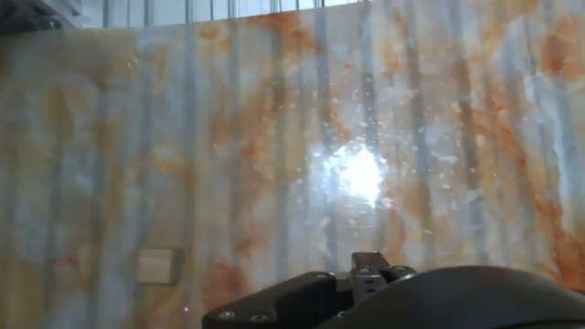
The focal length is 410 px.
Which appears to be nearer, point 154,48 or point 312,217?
point 312,217

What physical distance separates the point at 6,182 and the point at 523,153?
506mm

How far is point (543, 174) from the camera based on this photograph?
1.269 ft

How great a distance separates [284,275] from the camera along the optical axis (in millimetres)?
386

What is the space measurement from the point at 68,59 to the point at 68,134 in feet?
0.261

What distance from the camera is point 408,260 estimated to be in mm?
382

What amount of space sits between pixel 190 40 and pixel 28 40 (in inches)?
6.75

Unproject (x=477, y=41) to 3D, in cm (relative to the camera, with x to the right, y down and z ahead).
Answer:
(17.8, -12.4, 41.2)

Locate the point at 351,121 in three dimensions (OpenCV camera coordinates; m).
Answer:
(0.052, -0.045, 0.407)

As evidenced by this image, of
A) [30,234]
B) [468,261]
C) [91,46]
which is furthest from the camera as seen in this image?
[91,46]

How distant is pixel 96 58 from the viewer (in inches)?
16.98

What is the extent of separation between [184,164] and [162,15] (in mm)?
162

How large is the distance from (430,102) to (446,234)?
127 millimetres

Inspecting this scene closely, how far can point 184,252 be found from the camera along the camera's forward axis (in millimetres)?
395

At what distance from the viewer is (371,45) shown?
1.371 ft

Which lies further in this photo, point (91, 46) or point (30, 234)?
point (91, 46)

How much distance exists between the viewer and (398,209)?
1.278 feet

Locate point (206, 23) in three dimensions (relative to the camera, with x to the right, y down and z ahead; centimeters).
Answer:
(-9.6, -14.9, 43.2)

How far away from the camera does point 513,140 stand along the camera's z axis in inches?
15.50

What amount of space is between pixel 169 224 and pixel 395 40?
0.288m

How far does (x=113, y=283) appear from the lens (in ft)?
1.294

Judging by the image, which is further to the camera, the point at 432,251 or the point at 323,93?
the point at 323,93

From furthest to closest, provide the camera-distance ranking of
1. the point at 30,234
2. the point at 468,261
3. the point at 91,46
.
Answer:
the point at 91,46 → the point at 30,234 → the point at 468,261
